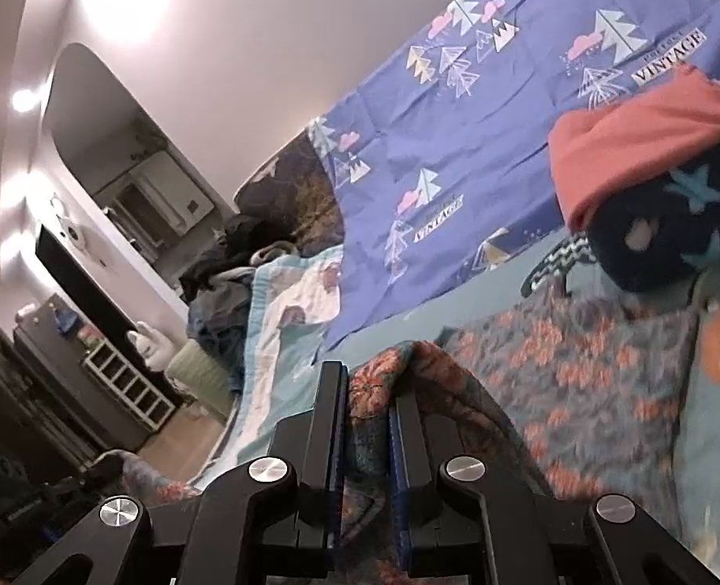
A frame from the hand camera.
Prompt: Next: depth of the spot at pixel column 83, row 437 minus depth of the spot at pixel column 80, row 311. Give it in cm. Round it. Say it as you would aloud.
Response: sixty-one centimetres

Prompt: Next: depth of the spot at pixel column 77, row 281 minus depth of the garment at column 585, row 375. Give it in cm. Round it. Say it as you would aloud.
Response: three hundred twenty-six centimetres

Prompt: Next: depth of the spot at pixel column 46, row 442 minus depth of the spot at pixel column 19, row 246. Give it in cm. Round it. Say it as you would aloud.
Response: sixty-two centimetres

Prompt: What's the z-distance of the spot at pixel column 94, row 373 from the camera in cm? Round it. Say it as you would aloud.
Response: four hundred nine centimetres

